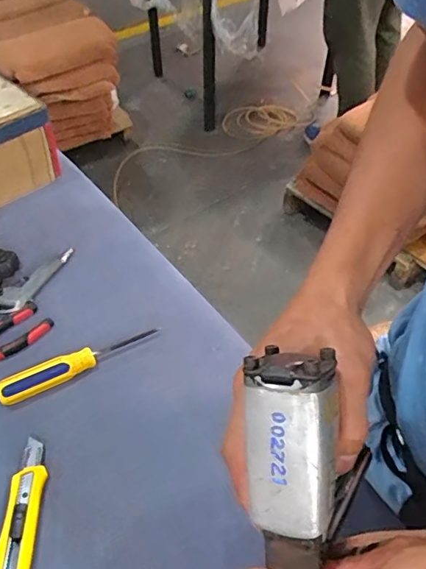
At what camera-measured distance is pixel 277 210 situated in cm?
196.8

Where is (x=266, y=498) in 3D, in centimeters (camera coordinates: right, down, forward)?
(2.8, 11.1, 25.7)

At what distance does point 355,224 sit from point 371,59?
70.56 inches

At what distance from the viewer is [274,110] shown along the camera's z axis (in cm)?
240.2

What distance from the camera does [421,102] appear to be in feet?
1.17

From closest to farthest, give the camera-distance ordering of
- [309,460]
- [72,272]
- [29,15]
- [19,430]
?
[309,460], [19,430], [72,272], [29,15]

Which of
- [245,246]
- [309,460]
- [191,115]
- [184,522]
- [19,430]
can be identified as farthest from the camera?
[191,115]

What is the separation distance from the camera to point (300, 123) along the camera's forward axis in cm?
229.4

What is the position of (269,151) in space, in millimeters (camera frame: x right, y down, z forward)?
(236, -561, 2218)

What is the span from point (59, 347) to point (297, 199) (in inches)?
55.36

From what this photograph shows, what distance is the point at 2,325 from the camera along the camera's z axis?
0.62 meters

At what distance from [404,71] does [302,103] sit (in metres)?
2.21

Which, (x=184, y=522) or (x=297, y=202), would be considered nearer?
(x=184, y=522)

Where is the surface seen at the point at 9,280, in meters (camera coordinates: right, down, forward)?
(-0.279, -0.006, 0.675)

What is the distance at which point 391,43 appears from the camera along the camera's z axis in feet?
6.42

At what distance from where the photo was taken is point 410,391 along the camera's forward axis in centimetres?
39.0

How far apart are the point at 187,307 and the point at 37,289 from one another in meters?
0.20

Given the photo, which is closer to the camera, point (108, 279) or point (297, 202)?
point (108, 279)

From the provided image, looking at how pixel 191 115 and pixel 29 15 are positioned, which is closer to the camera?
pixel 29 15

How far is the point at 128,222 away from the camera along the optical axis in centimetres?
79.3

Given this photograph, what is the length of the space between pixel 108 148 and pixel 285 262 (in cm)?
101.1

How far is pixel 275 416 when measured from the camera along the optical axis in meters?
0.25

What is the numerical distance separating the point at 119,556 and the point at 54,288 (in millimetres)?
359
